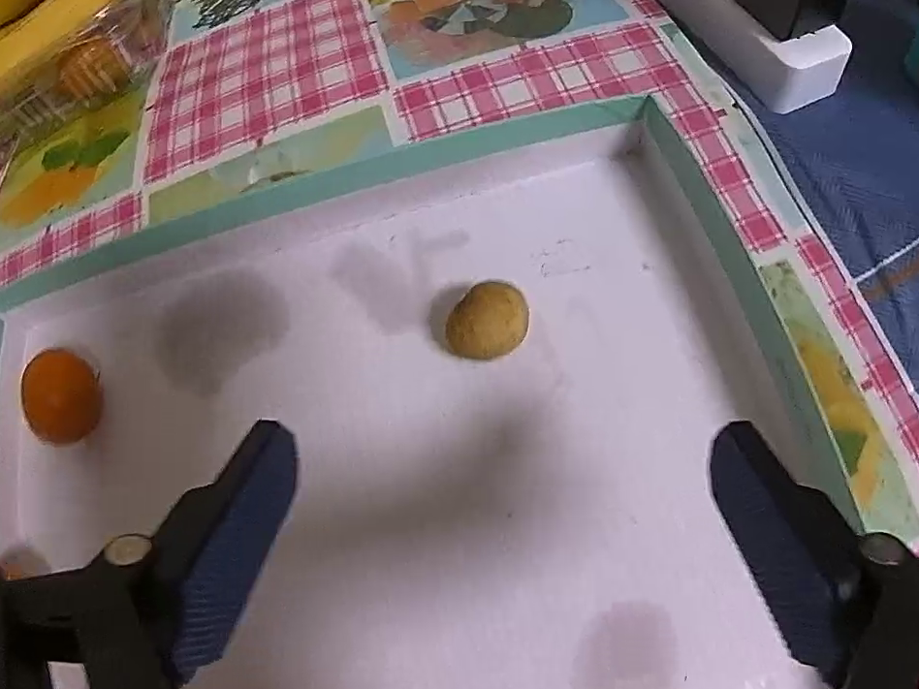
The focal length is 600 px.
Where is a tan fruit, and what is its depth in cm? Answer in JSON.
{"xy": [486, 321], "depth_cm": 17.4}
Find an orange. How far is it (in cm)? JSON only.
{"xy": [59, 393], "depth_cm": 16.2}
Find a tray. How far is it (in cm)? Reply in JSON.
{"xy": [600, 185], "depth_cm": 21.6}
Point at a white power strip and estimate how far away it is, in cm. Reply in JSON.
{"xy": [745, 30], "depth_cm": 22.9}
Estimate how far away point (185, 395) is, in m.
0.188
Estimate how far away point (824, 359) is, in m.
0.181
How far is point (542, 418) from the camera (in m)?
0.177
